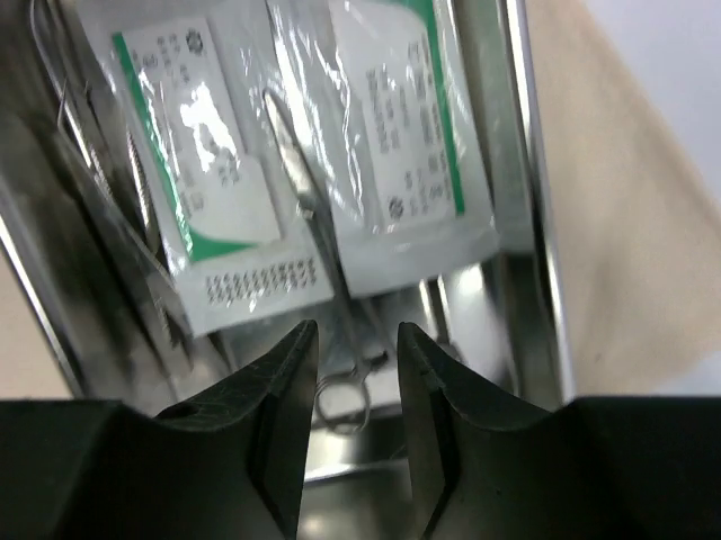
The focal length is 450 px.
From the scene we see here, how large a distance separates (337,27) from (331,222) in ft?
0.21

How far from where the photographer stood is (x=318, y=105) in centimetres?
14.9

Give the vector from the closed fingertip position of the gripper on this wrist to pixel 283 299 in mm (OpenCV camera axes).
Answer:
(-25, -7, 18)

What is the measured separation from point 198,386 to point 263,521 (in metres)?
0.12

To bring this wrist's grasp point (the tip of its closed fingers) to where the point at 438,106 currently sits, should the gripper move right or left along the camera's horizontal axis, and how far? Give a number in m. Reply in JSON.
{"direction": "right", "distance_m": 0.030}

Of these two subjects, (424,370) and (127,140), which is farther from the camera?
(127,140)

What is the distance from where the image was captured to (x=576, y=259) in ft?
0.56

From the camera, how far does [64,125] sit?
15.4 centimetres

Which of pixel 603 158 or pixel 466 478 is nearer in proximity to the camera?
pixel 466 478

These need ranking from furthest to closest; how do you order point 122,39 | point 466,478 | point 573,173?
point 573,173, point 122,39, point 466,478

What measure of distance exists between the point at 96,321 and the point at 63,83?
8.5cm

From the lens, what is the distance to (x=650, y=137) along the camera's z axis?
0.526 ft

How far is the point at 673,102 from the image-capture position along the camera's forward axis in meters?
0.16

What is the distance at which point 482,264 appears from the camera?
0.17 meters

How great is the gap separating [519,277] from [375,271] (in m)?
0.06

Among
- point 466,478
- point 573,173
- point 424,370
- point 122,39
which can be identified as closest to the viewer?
point 466,478

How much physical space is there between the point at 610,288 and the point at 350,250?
0.344 ft

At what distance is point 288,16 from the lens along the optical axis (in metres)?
0.14

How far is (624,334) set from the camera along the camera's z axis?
180 millimetres

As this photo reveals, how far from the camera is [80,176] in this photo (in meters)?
0.16

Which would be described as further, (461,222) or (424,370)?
(461,222)

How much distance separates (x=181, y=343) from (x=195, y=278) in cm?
2.9

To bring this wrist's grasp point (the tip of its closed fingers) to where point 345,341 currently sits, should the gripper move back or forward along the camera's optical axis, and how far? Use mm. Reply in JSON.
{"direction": "forward", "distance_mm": 27}

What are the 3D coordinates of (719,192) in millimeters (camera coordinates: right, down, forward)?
(137, -29, 166)

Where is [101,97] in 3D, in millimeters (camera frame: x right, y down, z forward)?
(-89, -59, 152)

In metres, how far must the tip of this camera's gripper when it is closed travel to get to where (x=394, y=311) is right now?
0.03

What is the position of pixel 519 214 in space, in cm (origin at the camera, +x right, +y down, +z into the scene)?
(5.8, -1.9, 15.8)
